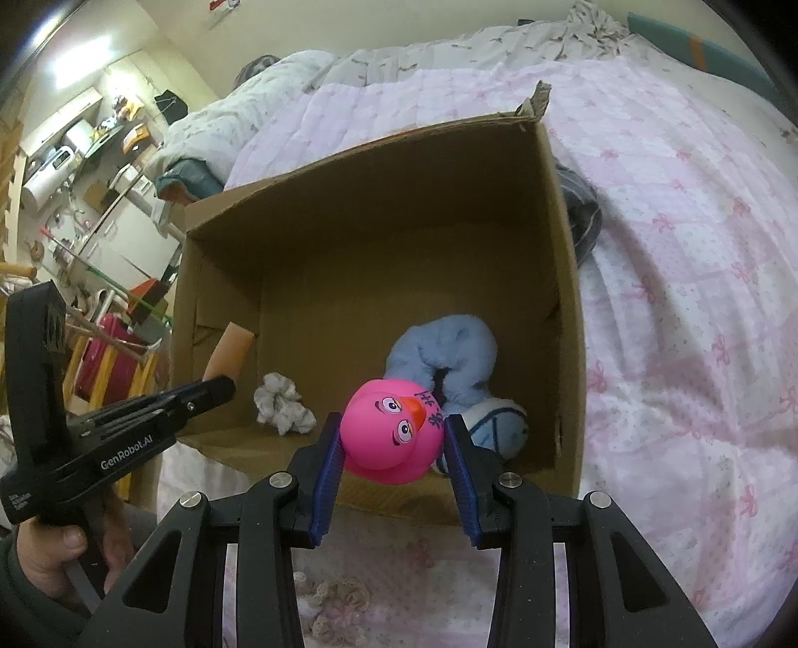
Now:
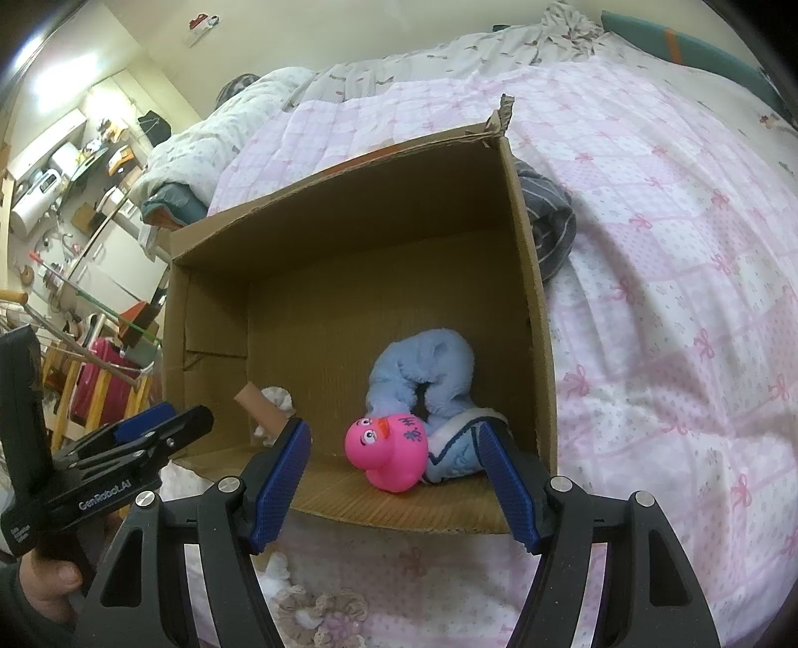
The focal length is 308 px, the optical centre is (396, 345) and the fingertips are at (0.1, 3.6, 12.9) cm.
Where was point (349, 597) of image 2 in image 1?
[351, 587]
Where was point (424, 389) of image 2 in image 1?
[442, 375]
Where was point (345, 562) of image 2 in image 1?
[350, 550]
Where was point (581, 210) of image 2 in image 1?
[606, 206]
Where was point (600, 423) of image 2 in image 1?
[617, 421]
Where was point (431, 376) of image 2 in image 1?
[451, 362]
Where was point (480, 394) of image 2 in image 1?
[498, 385]
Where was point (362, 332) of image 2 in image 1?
[381, 315]
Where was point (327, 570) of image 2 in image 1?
[331, 558]
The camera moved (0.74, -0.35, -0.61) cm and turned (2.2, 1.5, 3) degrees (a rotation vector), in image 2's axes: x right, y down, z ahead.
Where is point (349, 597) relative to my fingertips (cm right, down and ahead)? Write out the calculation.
In image 1: (351, 587)
Lens distortion: too large to triangulate
Depth by eye ≈ 17.1 cm
Right of the camera ≈ -3.6 cm
Down from the camera ≈ 19.0 cm
From the fingertips = (right, down, depth) - fingertips = (-3.6, 19.0, 17.1) - (0.1, 3.6, 12.9) = (-3.7, 15.4, 4.2) cm
Between the fingers? no
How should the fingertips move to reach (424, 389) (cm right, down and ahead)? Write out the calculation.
In image 1: (442, 375)
Lens distortion: small
Without the rotation = (442, 375) rotated by (-2.2, -1.5, -3) degrees = (436, 385)
Shift in x = 436 - 424 = 12 px
Pixels from centre = 436 - 396 = 40 px
Depth = (focal length × move right - pixels from centre × move ahead) / shift = (308 × 0.74 - 40 × (-0.61)) / 12 = (227.92 - (-24.4)) / 12 = 252.32 / 12 = 21.0 cm
Right of the camera = (x - centre x) × depth / focal length = (424 - 396) × 21.0 / 308 = 1.9 cm
Down from the camera = (y - centre y) × depth / focal length = (389 - 345) × 21.0 / 308 = 3.0 cm
From the fingertips = (right, down, depth) - fingertips = (1.9, 3.0, 21.0) - (0.1, 3.6, 12.9) = (1.8, -0.6, 8.1) cm
Between the fingers? no
